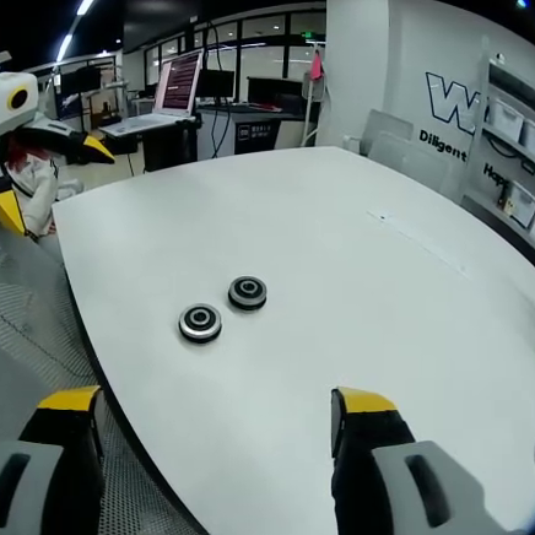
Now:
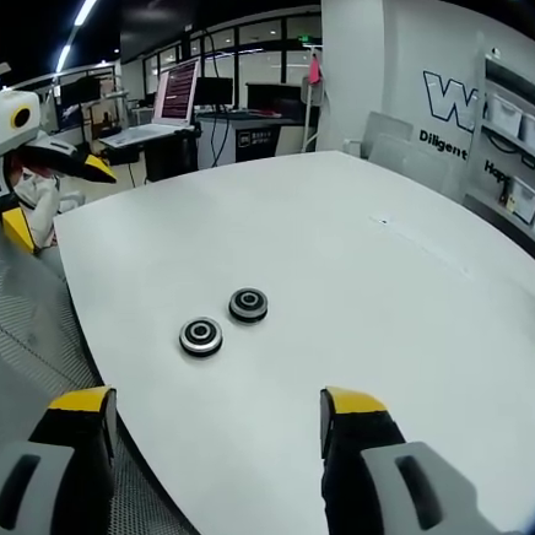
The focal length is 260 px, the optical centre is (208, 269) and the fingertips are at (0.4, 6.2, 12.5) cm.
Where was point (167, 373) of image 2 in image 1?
[165, 361]
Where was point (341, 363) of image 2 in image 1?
[340, 357]
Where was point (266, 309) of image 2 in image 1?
[265, 298]
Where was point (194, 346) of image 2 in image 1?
[193, 332]
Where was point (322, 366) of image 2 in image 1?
[320, 358]
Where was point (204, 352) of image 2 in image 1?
[203, 338]
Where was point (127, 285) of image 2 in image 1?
[125, 272]
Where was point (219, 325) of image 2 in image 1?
[218, 312]
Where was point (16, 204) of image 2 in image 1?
[9, 187]
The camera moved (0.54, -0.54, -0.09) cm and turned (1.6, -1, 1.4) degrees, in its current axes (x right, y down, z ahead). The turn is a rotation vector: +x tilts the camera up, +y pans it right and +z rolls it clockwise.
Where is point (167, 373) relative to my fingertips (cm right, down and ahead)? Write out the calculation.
Same point in image 1: (165, 361)
Lens distortion: small
Without the rotation = (165, 361) rotated by (-1.6, 1, -1.4) degrees = (172, 370)
Parallax in x = 172 - 167 = 5 px, too small to triangulate
Depth: about 23.4 cm
Right of the camera: about -4.0 cm
Down from the camera: about 10.1 cm
Offset = (right, down, depth) - fingertips = (-4.0, 10.1, 23.4) - (0.4, 6.2, 12.5) = (-4.4, 3.9, 10.9) cm
Would closing now pinch that exact spot? no
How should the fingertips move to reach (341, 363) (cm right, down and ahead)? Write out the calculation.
Same point in image 1: (340, 357)
Lens distortion: too large to triangulate
Depth: about 22.9 cm
Right of the camera: about 13.6 cm
Down from the camera: about 9.7 cm
Offset = (right, down, depth) - fingertips = (13.6, 9.7, 22.9) - (0.4, 6.2, 12.5) = (13.2, 3.5, 10.4) cm
Would closing now pinch that exact spot? no
